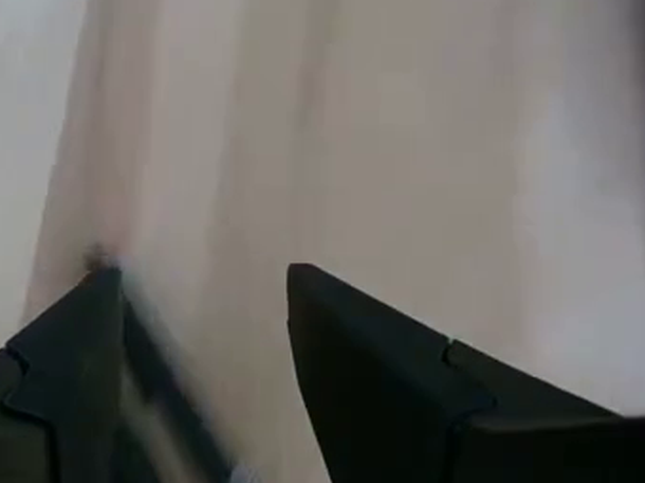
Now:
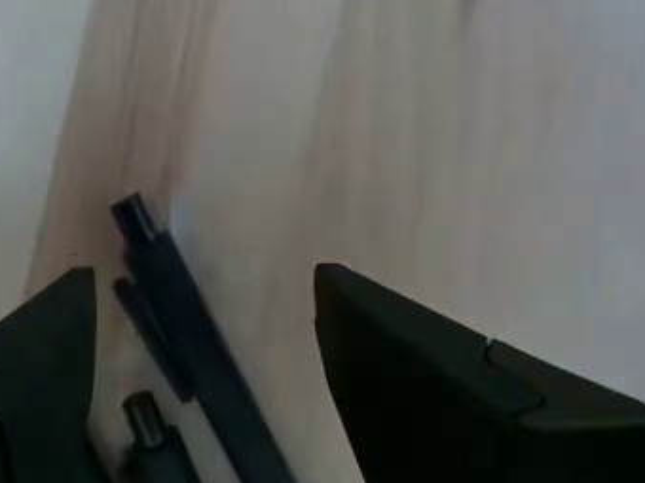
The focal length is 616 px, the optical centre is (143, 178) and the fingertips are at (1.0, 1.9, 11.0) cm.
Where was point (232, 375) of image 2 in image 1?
[177, 379]
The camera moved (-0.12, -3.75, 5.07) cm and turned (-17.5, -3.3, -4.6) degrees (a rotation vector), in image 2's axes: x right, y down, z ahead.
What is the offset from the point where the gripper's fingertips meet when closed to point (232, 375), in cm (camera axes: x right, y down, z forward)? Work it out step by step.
Same point in image 1: (177, 379)
Lens distortion: small
Corrected for the turn = (177, 379) rotated by (17.5, 3.3, 4.6) degrees = (202, 188)
Shift in y = 188 - 375 = -187 px
Pixels from centre = 188 - 178 = 10 px
Depth = (focal length * move down - pixels from centre * move ahead) / shift = (616 * (-3.75) - 10 * 5.07) / (-187) = (-2310 - 50.7) / (-187) = -2360.7 / (-187) = 12.6 cm
Right of the camera = (x - centre x) * depth / focal length = (232 - 143) * 12.6 / 616 = 1.8 cm
Down from the camera = (y - centre y) * depth / focal length = (375 - 178) * 12.6 / 616 = 4.0 cm
Offset = (right, down, depth) - fingertips = (1.8, 4.0, 12.6) - (1.0, 1.9, 11.0) = (0.8, 2.1, 1.6) cm
If I closed now, would that point be between the fingertips? no
